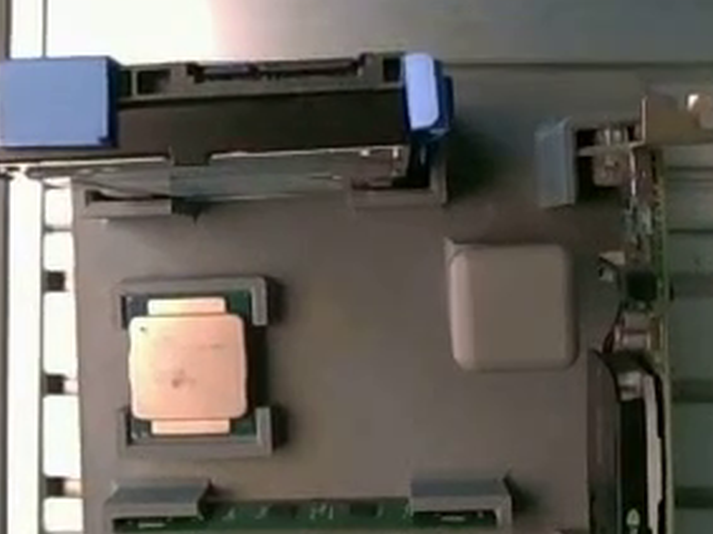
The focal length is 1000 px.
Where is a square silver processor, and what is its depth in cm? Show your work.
Location: (190, 353)
Edges: (187, 298), (187, 434)
Size in the image = 434 − 298 = 136 px
Physical size ≈ 5.0 cm
Depth = focal length × physical size ÷ size in the image = 1000 × 5.0 ÷ 136 = 36.8 cm
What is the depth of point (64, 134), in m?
0.23
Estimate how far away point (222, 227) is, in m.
0.38
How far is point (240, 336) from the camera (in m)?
0.36
